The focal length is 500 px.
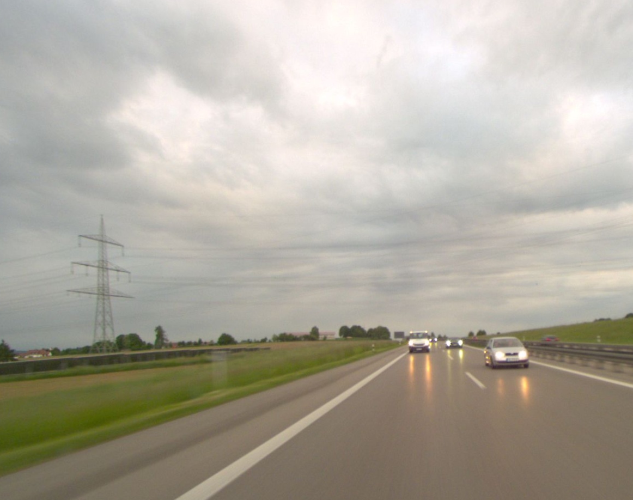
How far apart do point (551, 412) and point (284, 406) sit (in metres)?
6.68

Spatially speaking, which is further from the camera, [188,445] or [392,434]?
[188,445]

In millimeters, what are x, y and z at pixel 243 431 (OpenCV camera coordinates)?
(-1334, 3421, 9485)

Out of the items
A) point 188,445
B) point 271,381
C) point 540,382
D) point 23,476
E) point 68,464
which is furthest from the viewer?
point 271,381

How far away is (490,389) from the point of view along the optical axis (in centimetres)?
1348

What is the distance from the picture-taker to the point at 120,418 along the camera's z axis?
13042 mm

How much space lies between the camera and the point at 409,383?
55.5 ft

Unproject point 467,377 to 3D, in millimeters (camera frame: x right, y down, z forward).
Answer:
(5664, 4690, 17448)

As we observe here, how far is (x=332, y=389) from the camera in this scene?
16.1m

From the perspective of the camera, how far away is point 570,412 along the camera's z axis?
877 centimetres

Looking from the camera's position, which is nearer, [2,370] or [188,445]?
[188,445]

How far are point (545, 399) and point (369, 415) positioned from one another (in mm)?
4344

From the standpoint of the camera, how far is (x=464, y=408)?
1029 centimetres

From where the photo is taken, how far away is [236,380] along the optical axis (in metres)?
21.0

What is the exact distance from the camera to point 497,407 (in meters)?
10.2

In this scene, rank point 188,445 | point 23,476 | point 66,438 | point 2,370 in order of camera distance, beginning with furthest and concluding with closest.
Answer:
point 2,370 > point 66,438 > point 188,445 > point 23,476

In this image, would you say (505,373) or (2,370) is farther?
(2,370)

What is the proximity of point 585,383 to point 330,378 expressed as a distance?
10.8 m

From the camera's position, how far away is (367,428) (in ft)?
28.8

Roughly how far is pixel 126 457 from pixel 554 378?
13.4m

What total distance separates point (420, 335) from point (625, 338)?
29.3 metres

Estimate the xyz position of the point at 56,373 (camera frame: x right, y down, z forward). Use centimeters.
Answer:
(-3094, 1577, 6834)

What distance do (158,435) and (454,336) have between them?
58.6 metres
